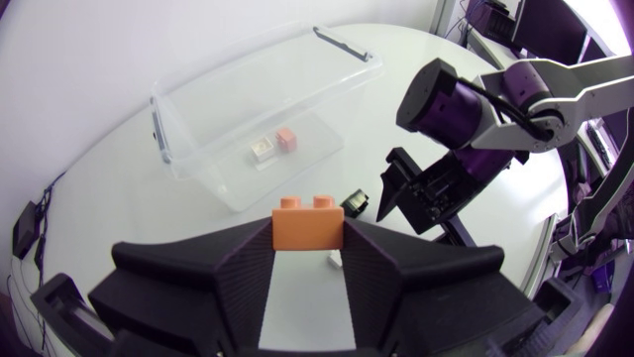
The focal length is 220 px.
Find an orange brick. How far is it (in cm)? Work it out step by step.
Pixel: (308, 220)
Opposite edges: (308, 204), (308, 250)
Apparent span = 250 - 204 = 46 px
Physical span ≈ 2.1 cm
Distance = focal length * physical span / apparent span = 220 * 2.1 / 46 = 10.0 cm
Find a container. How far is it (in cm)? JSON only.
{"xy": [219, 125], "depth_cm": 36.4}
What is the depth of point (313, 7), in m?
0.614
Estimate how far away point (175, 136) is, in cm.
26.1
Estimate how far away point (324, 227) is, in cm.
9.7
